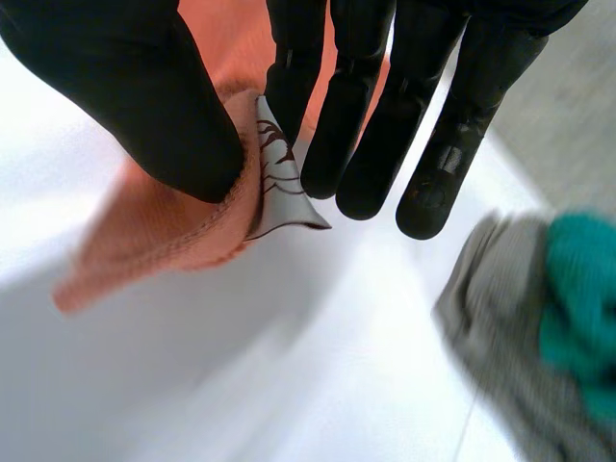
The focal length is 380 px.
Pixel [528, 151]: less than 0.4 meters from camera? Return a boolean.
false
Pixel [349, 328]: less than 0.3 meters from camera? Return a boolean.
true
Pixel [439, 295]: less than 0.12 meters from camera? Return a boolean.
false
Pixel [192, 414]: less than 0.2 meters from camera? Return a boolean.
true
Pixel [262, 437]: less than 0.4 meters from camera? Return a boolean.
true
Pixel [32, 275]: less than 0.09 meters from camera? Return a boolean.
false
